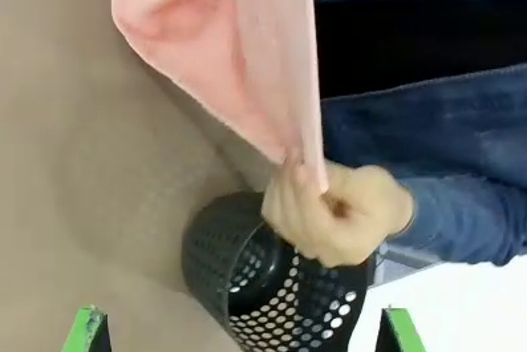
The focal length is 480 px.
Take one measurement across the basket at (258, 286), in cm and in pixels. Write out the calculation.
True size ~ 28.2 cm
Edge pixels: (184, 239), (353, 327)
Apparent size = sqrt((353 - 184)**2 + (327 - 239)**2) = 191 px
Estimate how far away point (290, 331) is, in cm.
71.2
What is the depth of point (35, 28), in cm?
58.2
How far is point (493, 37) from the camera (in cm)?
51.4
